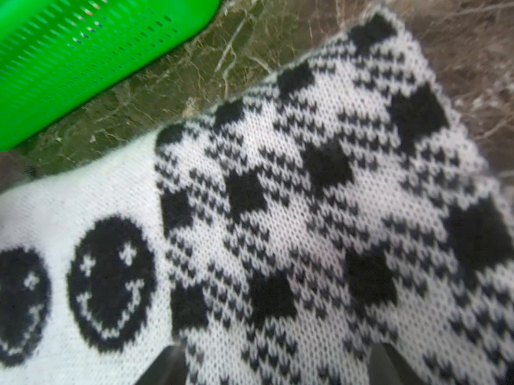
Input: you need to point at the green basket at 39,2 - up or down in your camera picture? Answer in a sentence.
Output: Aiming the end effector at the green basket at 39,2 requires, in the camera image, a move up.
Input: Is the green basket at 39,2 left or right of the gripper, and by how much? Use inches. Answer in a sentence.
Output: Lining my fingers up with the green basket at 39,2 takes a sideways move of 5.0 inches left.
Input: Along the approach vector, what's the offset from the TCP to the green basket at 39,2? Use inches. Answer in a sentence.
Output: In the gripper's forward direction, the gap from the tips to the green basket at 39,2 measures 5.0 inches.
